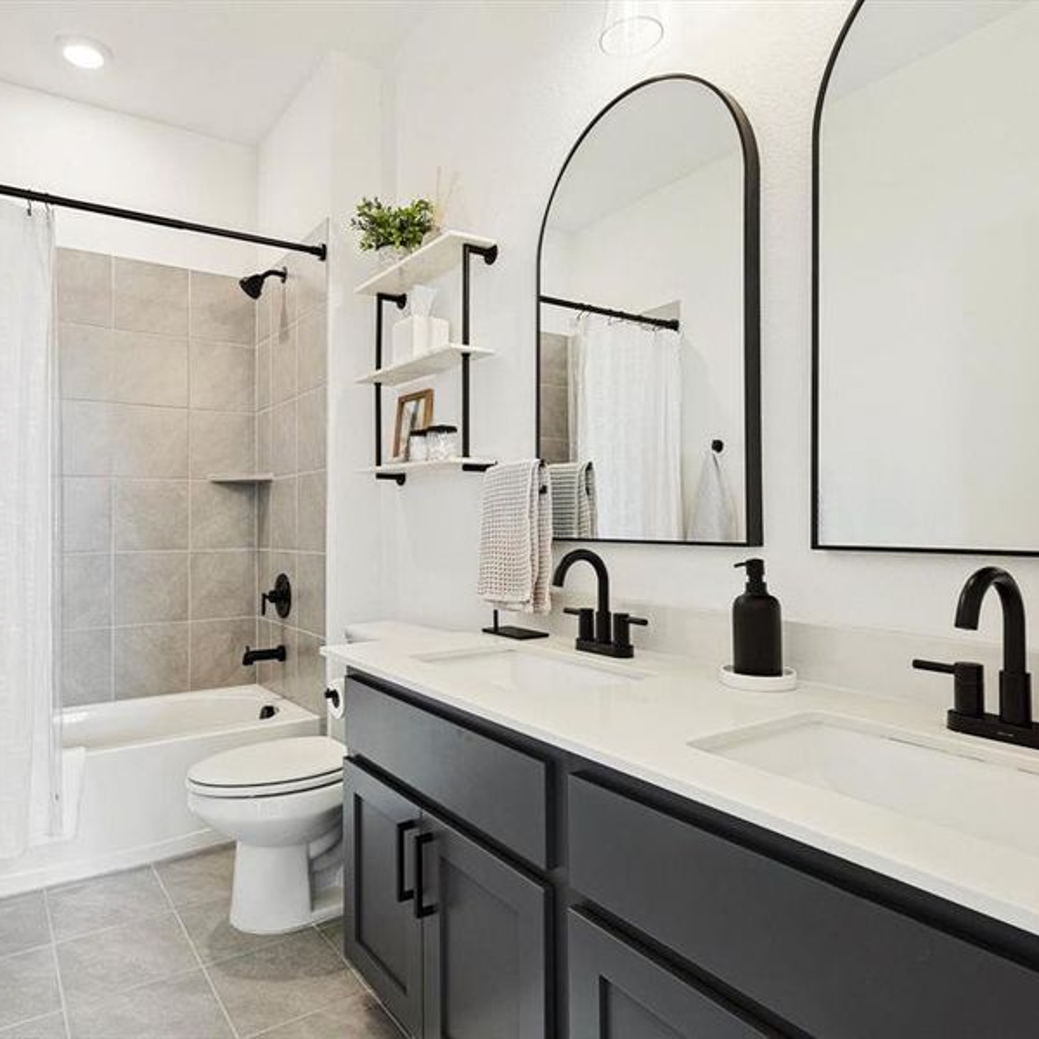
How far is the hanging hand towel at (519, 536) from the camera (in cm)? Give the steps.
Edges: (517, 460), (513, 611)
Actual size ≈ 36.9 cm
Size in the image = √((517 − 513)² + (611 − 460)²) = 151 px
Focal length ≈ 740 px
Depth = focal length × actual size / size in the image = 740 × 36.9 / 151 = 180.8 cm
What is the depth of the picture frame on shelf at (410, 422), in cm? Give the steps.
Edges: (413, 391), (408, 460)
Actual size ≈ 23.6 cm
Size in the image = √((413 − 408)² + (460 − 391)²) = 69 px
Depth = focal length × actual size / size in the image = 740 × 23.6 / 69 = 253.1 cm
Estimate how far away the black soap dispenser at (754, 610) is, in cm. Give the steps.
Edges: (758, 558), (757, 677)
Actual size ≈ 20.4 cm
Size in the image = √((758 − 757)² + (677 − 558)²) = 119 px
Depth = focal length × actual size / size in the image = 740 × 20.4 / 119 = 126.9 cm
